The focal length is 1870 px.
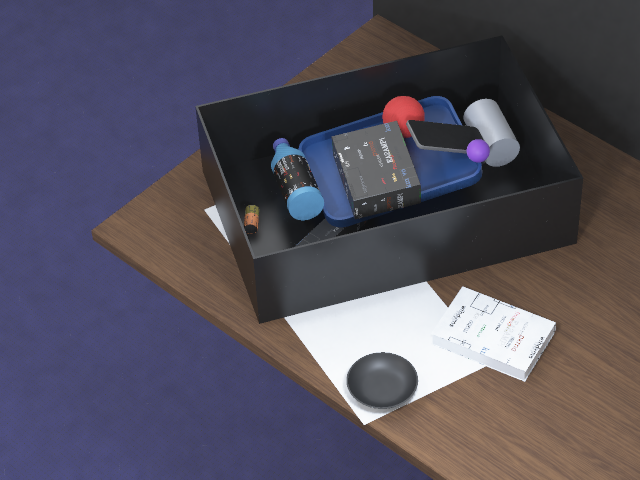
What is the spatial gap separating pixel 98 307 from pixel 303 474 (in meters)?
0.72

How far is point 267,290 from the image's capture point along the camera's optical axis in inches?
127.49

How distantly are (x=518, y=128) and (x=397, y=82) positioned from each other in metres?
0.25

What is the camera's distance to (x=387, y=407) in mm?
3129

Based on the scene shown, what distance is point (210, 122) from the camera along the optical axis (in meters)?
3.47

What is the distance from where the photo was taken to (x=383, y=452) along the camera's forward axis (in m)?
4.23

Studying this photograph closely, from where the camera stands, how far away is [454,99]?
3.62 meters

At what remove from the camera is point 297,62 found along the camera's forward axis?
5140 mm

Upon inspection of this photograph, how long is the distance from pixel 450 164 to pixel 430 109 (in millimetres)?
149

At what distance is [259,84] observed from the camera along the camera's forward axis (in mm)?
5085

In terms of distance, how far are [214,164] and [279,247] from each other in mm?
195

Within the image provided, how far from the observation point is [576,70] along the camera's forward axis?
138.32 inches

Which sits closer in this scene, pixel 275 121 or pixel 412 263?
pixel 412 263

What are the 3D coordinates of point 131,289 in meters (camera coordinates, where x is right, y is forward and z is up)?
(-0.463, 4.595, -0.122)

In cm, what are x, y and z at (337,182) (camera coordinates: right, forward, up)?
(3.2, 345.2, 10.6)

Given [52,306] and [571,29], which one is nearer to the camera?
[571,29]

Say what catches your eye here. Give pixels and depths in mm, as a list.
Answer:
- bottle (296,181): 3365 mm
- bowl (382,380): 3194 mm

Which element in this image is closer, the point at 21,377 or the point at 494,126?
the point at 494,126
